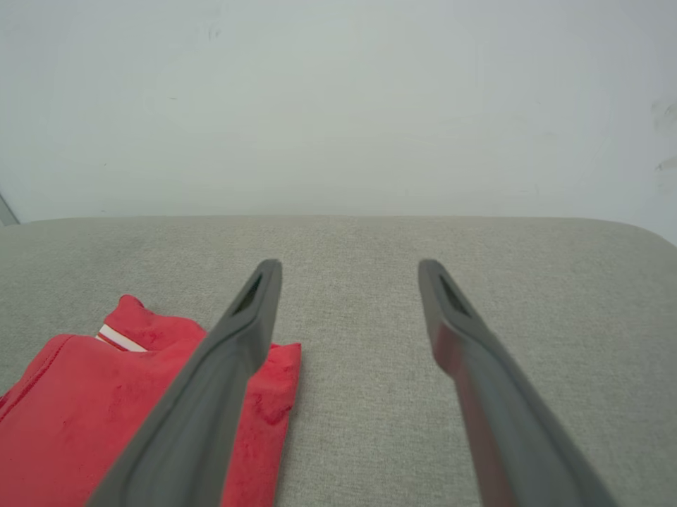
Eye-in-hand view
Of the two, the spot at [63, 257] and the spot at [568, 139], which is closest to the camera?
the spot at [63, 257]
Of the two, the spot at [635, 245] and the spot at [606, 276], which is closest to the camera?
the spot at [606, 276]
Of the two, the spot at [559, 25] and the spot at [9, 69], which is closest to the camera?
the spot at [559, 25]
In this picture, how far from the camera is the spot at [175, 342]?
roughly 294mm
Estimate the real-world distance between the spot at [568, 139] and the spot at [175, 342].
roughly 634mm
